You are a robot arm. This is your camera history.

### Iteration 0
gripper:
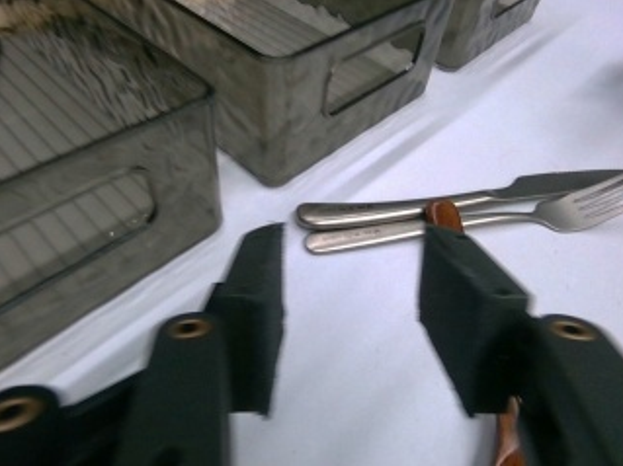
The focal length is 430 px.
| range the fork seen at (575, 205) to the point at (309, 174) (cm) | 15.3 |
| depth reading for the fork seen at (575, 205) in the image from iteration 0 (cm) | 24.0 |

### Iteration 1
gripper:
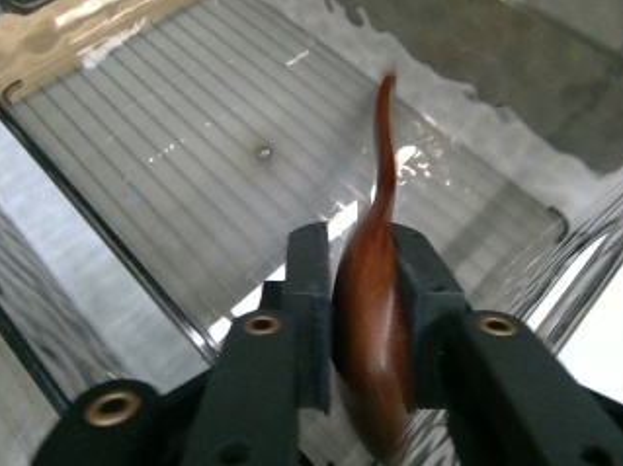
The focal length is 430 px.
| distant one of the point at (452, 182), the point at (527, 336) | point at (452, 182) |
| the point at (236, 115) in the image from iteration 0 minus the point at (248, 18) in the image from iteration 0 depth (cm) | -13.3 |
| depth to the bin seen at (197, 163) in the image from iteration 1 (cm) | 20.4 |
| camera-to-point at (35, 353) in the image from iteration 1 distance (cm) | 9.4 |
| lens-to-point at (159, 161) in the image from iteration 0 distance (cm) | 15.6 |
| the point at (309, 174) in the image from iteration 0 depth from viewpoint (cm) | 24.2 |
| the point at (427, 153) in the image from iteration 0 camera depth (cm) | 26.2 |
